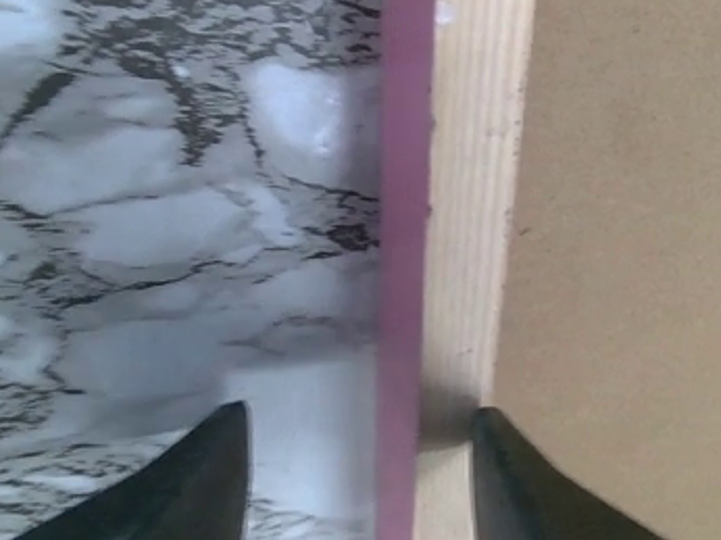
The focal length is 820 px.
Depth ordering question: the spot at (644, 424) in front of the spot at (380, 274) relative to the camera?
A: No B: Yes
A
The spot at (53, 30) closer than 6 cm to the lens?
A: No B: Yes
A
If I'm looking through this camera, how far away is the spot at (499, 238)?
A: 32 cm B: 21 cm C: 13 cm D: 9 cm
C
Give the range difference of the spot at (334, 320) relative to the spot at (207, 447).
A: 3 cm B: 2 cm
A
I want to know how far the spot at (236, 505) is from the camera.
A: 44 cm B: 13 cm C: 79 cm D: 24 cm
B
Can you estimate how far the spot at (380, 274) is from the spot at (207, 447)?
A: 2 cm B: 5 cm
B
